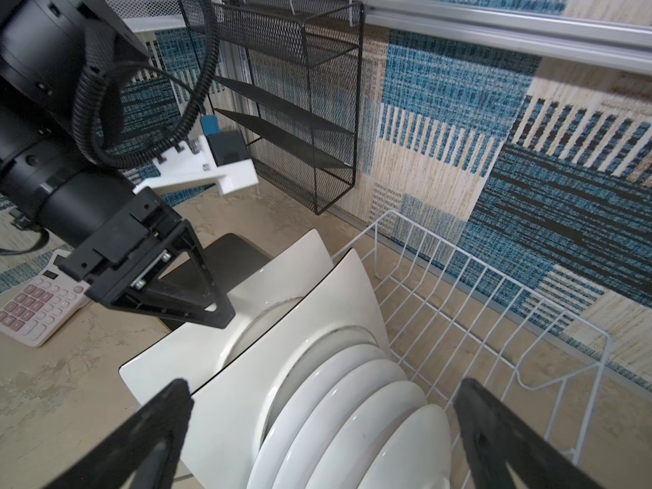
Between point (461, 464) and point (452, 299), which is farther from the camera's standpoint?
point (452, 299)

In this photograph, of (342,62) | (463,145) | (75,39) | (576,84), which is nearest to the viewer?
(75,39)

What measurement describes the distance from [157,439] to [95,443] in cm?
41.9

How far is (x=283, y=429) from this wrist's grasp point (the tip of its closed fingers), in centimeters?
15.3

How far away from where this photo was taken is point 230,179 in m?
0.23

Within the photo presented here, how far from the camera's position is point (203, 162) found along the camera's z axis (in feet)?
0.72

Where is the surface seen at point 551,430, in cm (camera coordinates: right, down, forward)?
(30.6, 23.6, 37.5)

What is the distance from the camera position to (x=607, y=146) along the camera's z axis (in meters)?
0.33

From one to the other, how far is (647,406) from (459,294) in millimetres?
274

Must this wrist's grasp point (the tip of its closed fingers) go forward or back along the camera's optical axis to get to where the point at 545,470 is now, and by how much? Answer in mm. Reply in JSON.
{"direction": "back", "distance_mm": 36}

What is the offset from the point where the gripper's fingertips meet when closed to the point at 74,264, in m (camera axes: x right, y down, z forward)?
(-0.140, -0.039, 0.059)

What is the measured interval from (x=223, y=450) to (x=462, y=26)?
1.558 ft

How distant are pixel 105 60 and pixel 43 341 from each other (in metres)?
0.50

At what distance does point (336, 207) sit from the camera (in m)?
0.71

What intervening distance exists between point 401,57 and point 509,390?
0.51 m

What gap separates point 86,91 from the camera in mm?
146

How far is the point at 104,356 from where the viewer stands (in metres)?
0.43

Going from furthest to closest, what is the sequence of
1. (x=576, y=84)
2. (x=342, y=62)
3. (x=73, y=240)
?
(x=342, y=62) > (x=576, y=84) > (x=73, y=240)

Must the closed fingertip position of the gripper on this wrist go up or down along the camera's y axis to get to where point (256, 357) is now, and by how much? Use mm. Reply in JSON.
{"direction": "down", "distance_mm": 32}

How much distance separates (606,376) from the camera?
0.43 meters

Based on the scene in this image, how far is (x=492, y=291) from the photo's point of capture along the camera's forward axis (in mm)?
524

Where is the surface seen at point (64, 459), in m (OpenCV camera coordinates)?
(-0.327, 0.251, 0.345)

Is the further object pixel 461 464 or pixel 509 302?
pixel 509 302

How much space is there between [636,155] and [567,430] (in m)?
0.34

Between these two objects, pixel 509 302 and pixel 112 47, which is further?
pixel 509 302

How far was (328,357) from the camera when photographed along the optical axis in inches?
9.90

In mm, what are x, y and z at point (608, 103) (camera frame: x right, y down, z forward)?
(324, -151, 315)
